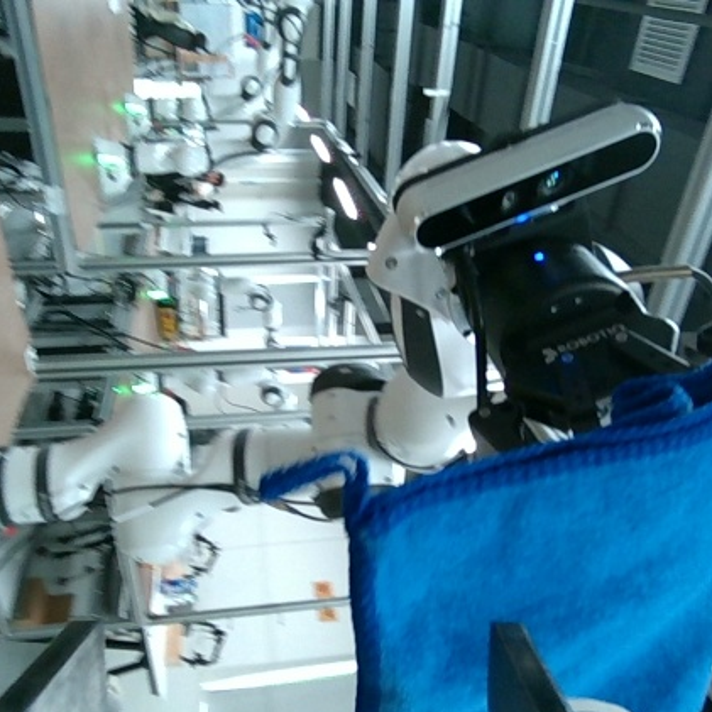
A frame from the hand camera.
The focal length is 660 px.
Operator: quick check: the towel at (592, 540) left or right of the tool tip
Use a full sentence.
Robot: To bring the tool in line with the towel, nudge it right.
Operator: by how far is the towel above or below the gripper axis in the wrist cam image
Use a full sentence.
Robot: In the gripper's frame, the towel's up/down displacement from the approach line is 2.7 cm up.
